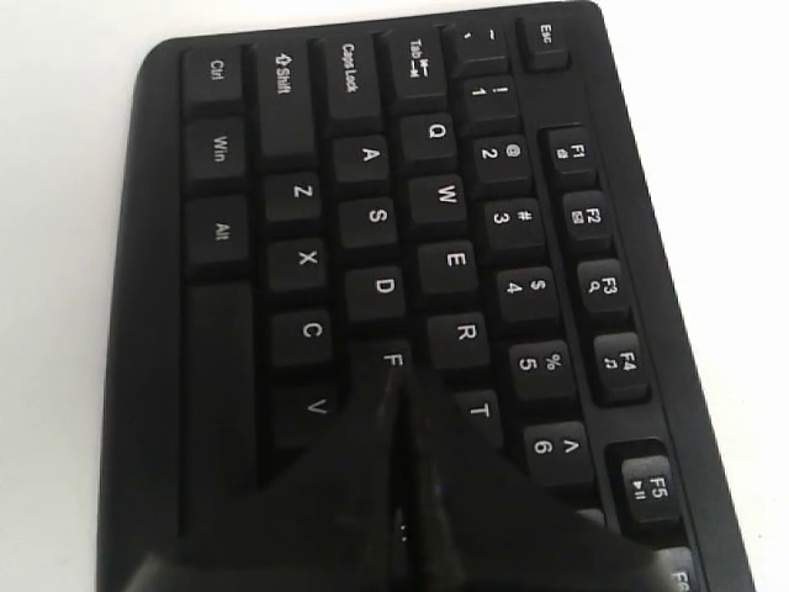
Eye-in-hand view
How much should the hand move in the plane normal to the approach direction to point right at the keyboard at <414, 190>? right 0.5 centimeters, then up 3.7 centimeters
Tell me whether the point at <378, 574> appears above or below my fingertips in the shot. below
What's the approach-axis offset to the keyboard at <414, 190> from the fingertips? about 5.9 centimeters
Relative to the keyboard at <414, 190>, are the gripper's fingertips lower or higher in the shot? lower
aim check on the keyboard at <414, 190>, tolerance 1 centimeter no
